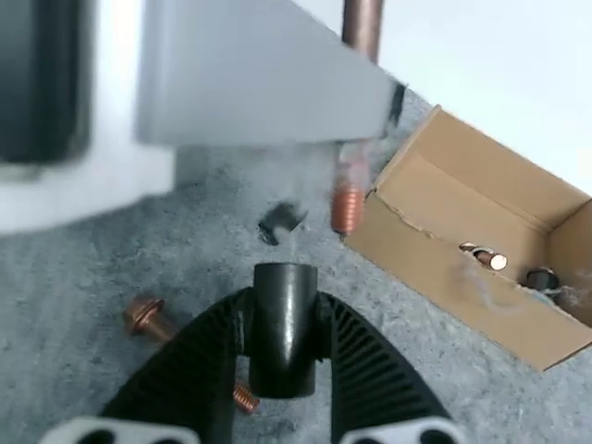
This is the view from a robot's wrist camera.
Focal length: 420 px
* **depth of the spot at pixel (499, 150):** 0.343m
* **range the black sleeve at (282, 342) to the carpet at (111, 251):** 0.144m
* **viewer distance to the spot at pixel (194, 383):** 0.087m
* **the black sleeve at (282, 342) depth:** 0.115m
